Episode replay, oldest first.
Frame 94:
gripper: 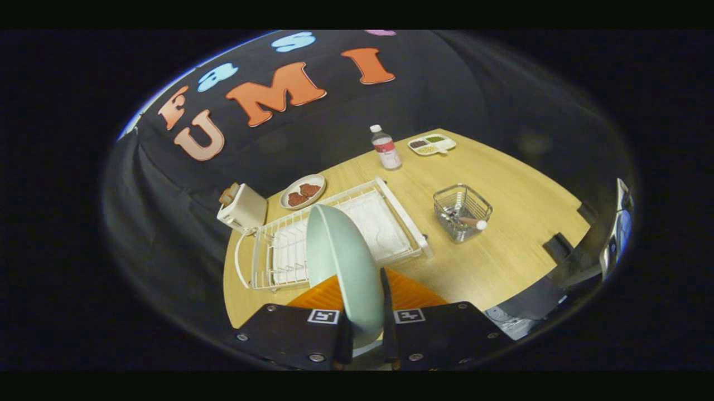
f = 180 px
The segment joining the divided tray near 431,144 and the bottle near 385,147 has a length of 19.6 cm.
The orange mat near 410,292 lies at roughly 9.6 cm from the camera.
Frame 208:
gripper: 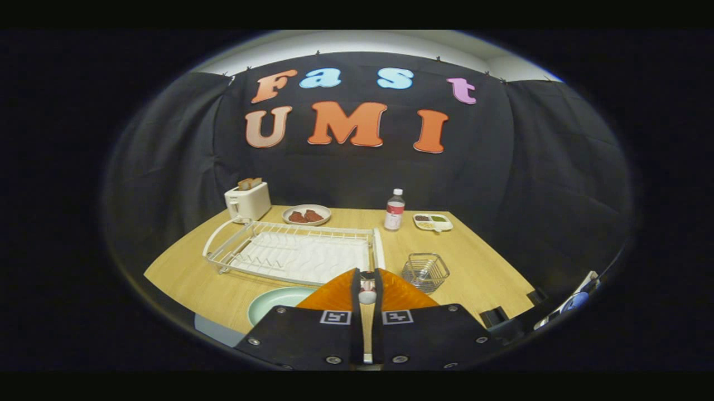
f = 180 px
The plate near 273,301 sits 29.0 cm from the camera.
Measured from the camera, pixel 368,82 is 63.6 cm away.
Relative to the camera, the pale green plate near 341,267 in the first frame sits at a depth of 9.3 cm.
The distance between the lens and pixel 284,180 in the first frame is 79.4 cm.
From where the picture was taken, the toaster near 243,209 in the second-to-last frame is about 53.1 cm away.
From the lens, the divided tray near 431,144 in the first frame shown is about 56.2 cm away.
